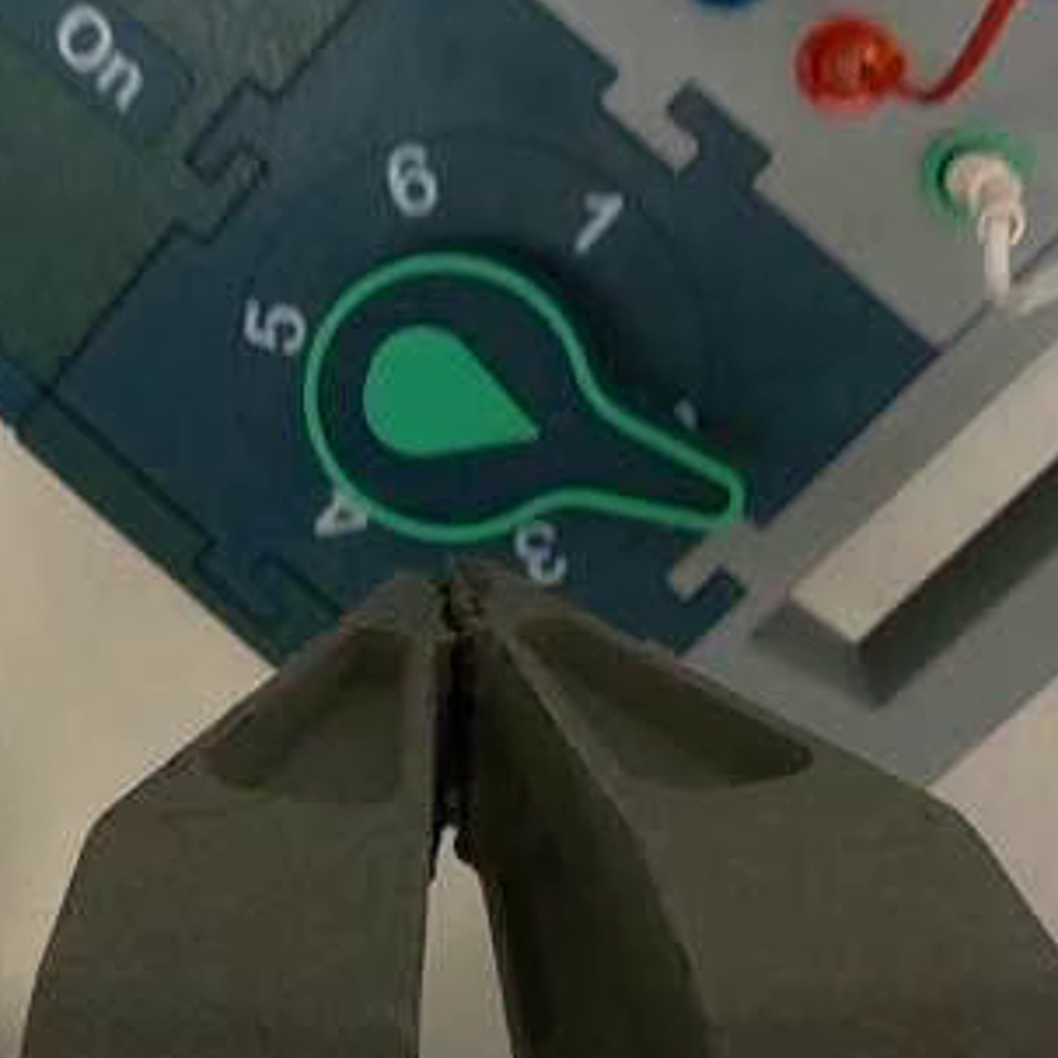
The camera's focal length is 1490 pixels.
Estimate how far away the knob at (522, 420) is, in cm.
21.3
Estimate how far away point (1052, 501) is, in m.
0.223
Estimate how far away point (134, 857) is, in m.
0.080
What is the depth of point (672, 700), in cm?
10.1
